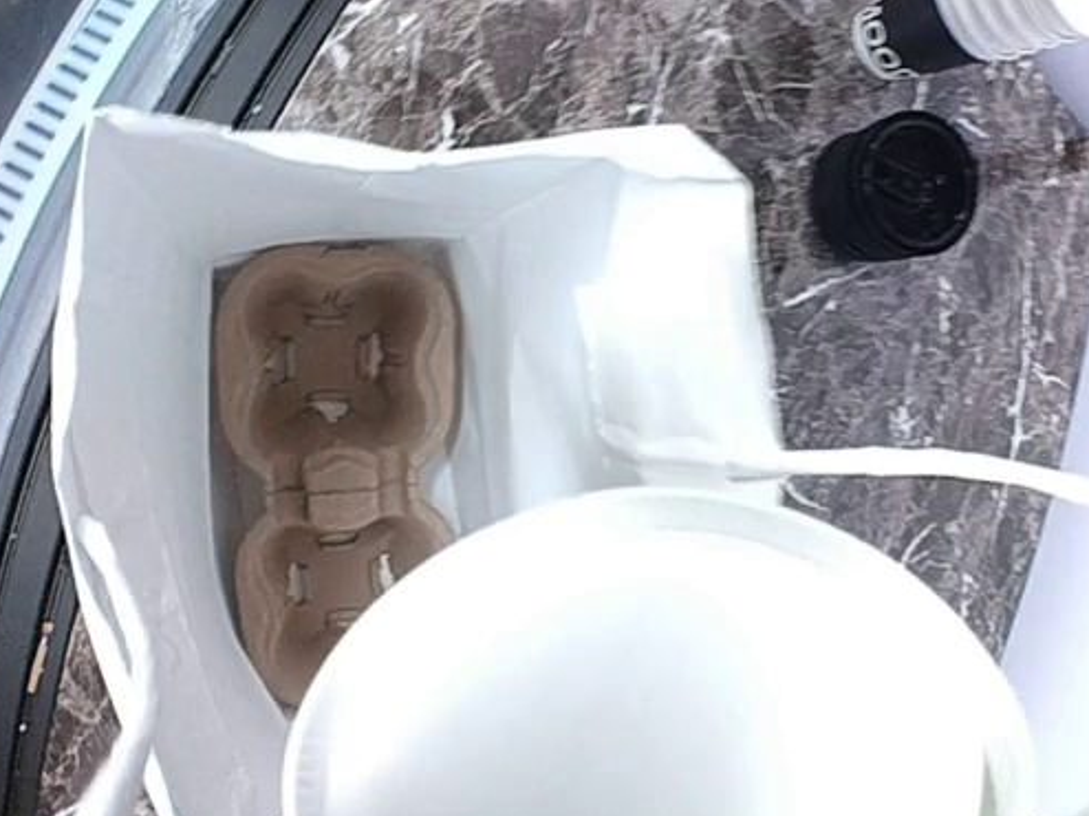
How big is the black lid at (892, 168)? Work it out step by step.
Physical size ≈ 8.7 cm
Edges: (892, 115), (892, 259)
Size in pixels = 259 - 115 = 144 px
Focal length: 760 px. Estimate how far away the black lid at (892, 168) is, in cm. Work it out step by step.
Depth = focal length · physical size / size in pixels = 760 · 8.7 / 144 = 45.9 cm
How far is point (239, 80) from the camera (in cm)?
32.2
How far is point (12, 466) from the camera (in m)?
0.27
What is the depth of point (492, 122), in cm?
39.0
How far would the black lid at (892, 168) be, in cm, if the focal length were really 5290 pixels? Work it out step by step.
Depth = focal length · physical size / size in pixels = 5290 · 8.7 / 144 = 319.6 cm
